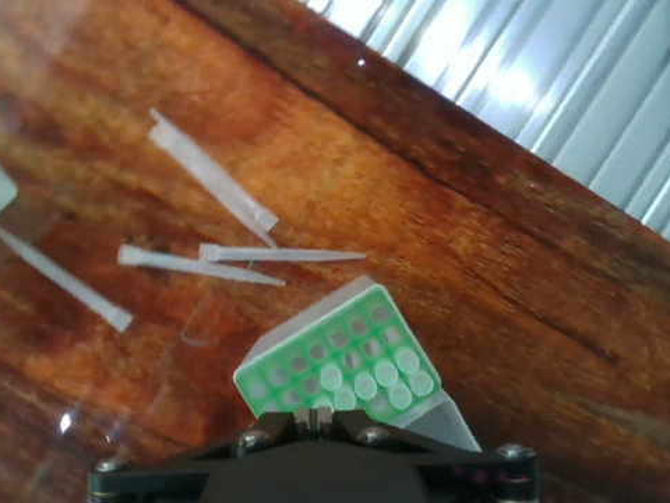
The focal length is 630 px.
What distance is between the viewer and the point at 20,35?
0.554 meters

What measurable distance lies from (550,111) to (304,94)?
0.726 feet

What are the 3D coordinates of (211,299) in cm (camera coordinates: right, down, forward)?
(-11.2, 4.4, 57.2)

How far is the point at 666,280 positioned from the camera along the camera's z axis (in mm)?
582

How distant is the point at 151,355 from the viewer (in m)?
0.574

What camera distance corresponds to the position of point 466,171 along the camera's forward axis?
57.1cm

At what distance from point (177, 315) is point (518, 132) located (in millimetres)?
350

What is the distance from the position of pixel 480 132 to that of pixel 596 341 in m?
0.219

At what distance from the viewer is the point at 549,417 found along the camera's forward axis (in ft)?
1.924

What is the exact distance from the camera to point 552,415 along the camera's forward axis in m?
0.586

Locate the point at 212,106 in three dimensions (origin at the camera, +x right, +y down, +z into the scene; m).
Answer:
(-0.109, -0.129, 0.562)

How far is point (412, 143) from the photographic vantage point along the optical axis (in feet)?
1.866

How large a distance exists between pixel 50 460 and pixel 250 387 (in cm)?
25.7

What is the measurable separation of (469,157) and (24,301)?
16.63 inches

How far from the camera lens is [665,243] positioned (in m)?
0.580

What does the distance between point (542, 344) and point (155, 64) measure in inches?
16.94

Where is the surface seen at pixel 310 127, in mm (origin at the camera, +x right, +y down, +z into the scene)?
(-22, -111, 566)

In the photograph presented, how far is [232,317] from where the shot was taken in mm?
574
